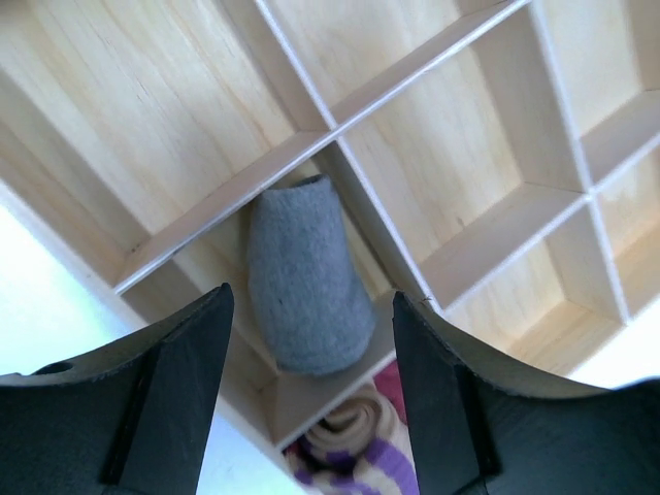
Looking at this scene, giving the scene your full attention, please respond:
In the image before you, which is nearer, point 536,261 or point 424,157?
point 424,157

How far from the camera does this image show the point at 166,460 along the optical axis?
9.2cm

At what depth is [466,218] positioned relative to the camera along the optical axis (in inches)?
9.92

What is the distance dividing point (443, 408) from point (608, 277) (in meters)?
0.23

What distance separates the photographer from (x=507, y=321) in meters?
0.29

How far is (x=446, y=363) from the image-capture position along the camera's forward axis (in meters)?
0.08

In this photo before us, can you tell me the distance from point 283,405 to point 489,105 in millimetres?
206

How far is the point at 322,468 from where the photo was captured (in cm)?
19.9

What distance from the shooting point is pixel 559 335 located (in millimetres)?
297

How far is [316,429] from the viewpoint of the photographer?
0.676 feet

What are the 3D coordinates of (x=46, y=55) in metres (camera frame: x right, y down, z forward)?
(-0.114, -0.079, 0.162)

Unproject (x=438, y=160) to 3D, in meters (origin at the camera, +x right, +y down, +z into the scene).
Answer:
(0.064, -0.052, 0.234)

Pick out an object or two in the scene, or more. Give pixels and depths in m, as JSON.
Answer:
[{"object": "grey sock", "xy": [306, 276], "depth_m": 0.168}]

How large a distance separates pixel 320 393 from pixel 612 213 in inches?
9.69

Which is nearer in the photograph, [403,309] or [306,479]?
[403,309]

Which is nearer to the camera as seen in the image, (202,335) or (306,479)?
(202,335)

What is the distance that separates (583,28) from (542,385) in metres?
0.26

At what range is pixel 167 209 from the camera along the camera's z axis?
19.3 centimetres
